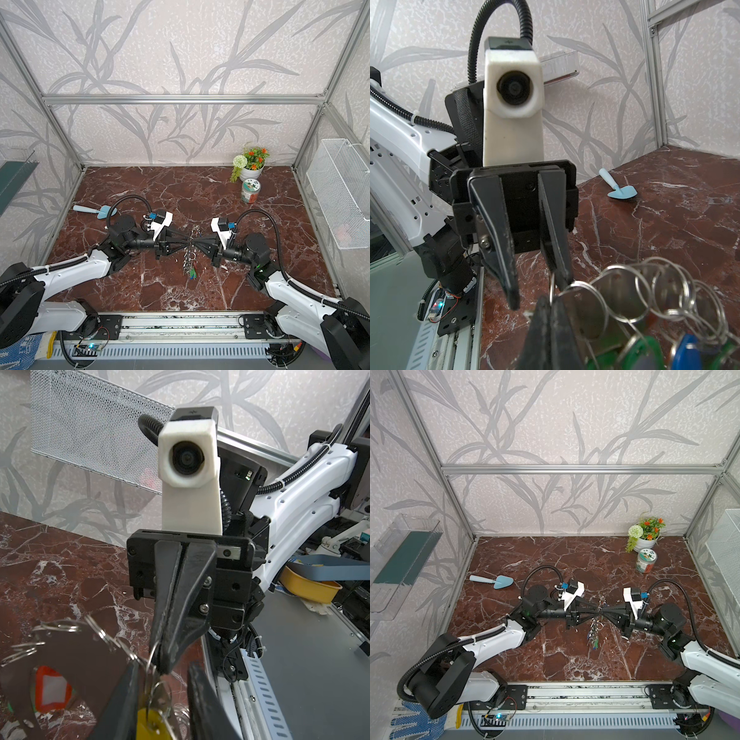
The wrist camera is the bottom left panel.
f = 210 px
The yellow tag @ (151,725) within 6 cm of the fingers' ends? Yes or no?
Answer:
yes
